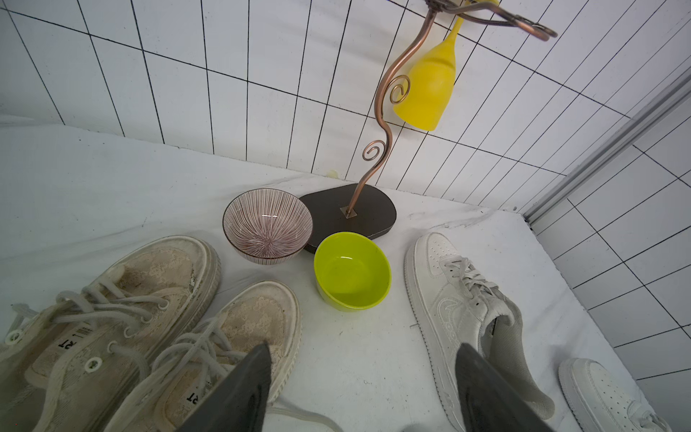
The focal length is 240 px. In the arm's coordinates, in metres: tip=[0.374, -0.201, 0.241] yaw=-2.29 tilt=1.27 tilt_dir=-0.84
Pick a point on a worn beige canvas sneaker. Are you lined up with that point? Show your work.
Worn beige canvas sneaker: at (239, 336)
Where the gripper would land if lowered straight down: (276, 425)
Error right in the image: about -0.055 m
Error up in the image: about 0.058 m
Image right, in the arm's axes = (cos(yaw), sin(yaw)) = (cos(-2.29), sin(-2.29)) = (-0.659, -0.752)
Image up, in the arm's axes = (-sin(yaw), cos(yaw)) = (0.752, -0.659)
Move = error right * image right + error up * image up = -0.055 * (-0.659, -0.752) + 0.058 * (0.752, -0.659) = (0.080, 0.003) m
Target = tip + move = (0.374, -0.201) + (0.080, 0.003) = (0.454, -0.198) m
Distance to move = sqrt(0.080^2 + 0.003^2) = 0.080 m
Lined up (within 0.02 m)? 0.080 >= 0.02, so no
